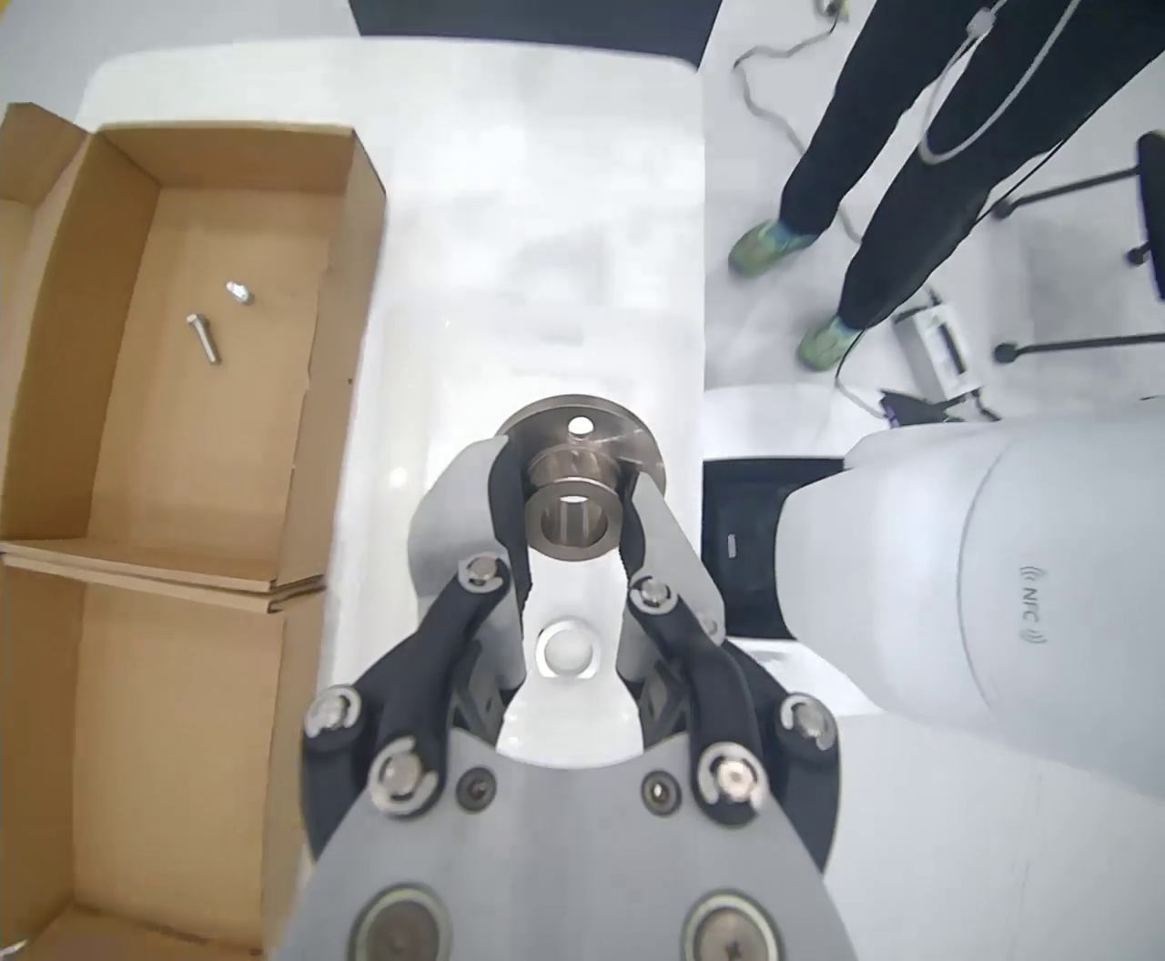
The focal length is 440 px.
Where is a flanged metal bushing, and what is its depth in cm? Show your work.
Position in the image: (580, 449)
Opposite edges: (566, 395), (608, 549)
Apparent size = √((608 - 566)² + (549 - 395)²) = 160 px
Physical size ≈ 4.6 cm
Depth = focal length × physical size / apparent size = 440 × 4.6 / 160 = 12.6 cm
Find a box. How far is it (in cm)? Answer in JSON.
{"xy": [151, 705], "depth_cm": 31.5}
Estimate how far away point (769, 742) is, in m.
0.071
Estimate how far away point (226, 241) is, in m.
0.342
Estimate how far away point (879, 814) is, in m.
1.034
